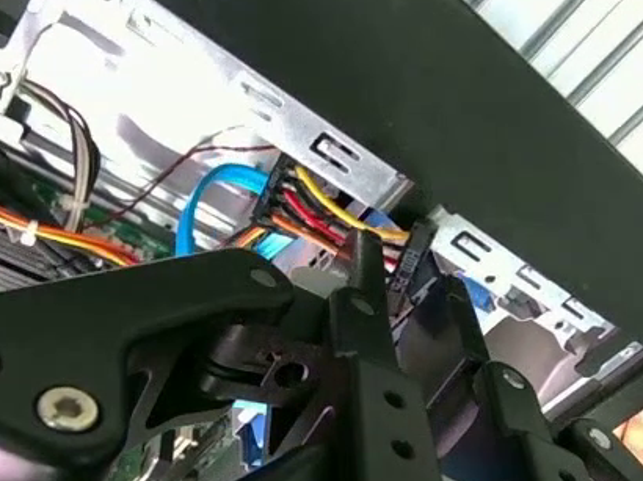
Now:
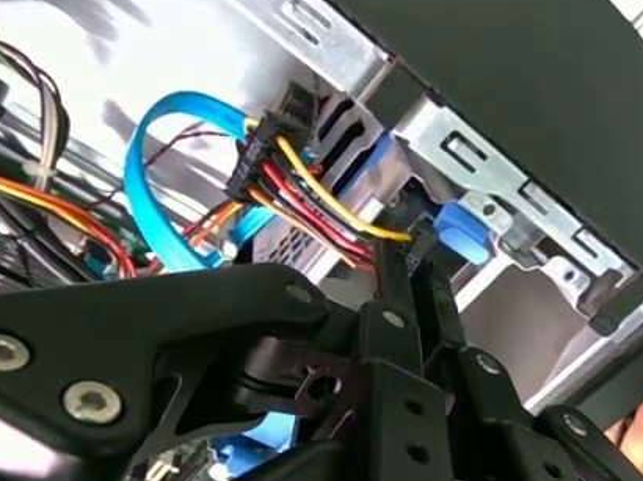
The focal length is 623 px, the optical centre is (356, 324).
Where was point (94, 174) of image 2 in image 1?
[118, 186]
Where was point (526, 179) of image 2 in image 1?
[523, 264]
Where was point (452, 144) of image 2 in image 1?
[461, 241]
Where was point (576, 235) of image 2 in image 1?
[565, 303]
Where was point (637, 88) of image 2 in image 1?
[622, 197]
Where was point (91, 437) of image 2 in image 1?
on the gripper
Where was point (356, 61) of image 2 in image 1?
[381, 183]
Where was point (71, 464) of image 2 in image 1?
on the gripper
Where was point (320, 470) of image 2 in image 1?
on the gripper
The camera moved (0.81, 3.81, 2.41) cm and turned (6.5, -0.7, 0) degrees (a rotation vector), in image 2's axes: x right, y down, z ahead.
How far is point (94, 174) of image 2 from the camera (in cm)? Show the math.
Match in image 1: (118, 186)
Lens distortion: small
Corrected for the turn = (118, 186) rotated by (-6.5, 0.7, 0) degrees = (131, 259)
Disparity in y = 259 - 174 = 85 px
Pixels from centre = 259 - 324 = -65 px
Depth = (focal length * move down - pixels from centre * move ahead) / disparity = (623 * 3.81 - (-65) * 2.41) / 85 = (2373.63 - (-156.65)) / 85 = 2530.28 / 85 = 29.8 cm
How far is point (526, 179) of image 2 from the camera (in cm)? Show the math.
Match in image 1: (523, 264)
Lens distortion: small
Corrected for the turn = (523, 264) rotated by (-6.5, 0.7, 0) degrees = (530, 335)
Disparity in y = 335 - 179 = 156 px
Pixels from centre = 335 - 324 = 11 px
Depth = (focal length * move down - pixels from centre * move ahead) / disparity = (623 * 3.81 - 11 * 2.41) / 156 = (2373.63 - 26.51) / 156 = 2347.12 / 156 = 15.0 cm
